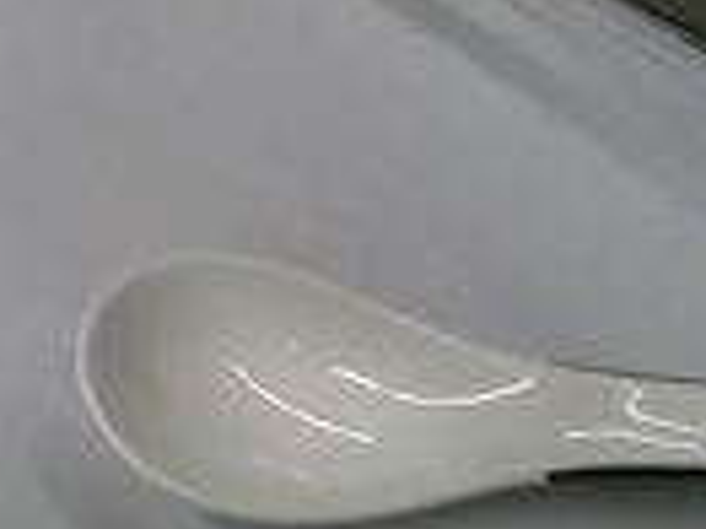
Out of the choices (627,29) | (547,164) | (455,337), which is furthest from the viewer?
(627,29)

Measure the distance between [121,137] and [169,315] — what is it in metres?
0.054

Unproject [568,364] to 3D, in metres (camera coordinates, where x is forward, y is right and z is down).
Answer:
(0.183, 0.030, 0.015)

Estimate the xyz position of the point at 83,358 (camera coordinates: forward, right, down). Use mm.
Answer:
(168, -40, 14)

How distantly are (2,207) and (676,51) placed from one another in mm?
129

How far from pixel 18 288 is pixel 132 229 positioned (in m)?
0.023

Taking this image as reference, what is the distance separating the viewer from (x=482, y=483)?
0.570 ft

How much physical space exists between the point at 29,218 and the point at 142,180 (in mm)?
22

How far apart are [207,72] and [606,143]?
75 millimetres

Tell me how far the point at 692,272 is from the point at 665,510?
0.141 feet

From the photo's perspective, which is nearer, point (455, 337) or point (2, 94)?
point (455, 337)

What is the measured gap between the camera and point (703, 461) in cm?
17.6

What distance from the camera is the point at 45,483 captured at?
178 millimetres

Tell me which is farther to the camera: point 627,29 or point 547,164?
point 627,29

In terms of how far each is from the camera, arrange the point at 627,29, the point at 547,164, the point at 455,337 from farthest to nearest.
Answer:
the point at 627,29, the point at 547,164, the point at 455,337

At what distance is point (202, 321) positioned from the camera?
0.184m

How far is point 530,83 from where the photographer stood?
9.03 inches

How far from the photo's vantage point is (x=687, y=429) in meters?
0.179

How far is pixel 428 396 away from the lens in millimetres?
187

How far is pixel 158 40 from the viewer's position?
0.237m

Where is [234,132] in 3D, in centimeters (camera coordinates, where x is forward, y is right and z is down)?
(22.2, -2.3, -2.5)

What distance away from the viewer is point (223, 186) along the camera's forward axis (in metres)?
0.214
